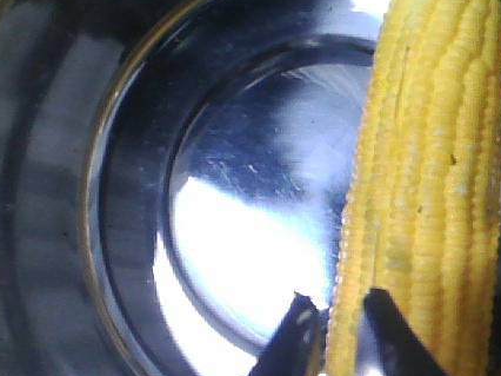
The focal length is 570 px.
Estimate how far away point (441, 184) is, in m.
0.148
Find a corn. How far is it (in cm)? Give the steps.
Location: (421, 209)
Endpoints: (352, 183), (498, 198)
Size in the image = √((498 − 352)² + (198 − 183)²) = 147 px
Physical size ≈ 4.0 cm
Distance from the camera = focal length × physical size / size in the image = 570 × 4.0 / 147 = 15.5 cm
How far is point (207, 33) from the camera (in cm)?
21.8
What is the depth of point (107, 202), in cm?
21.6
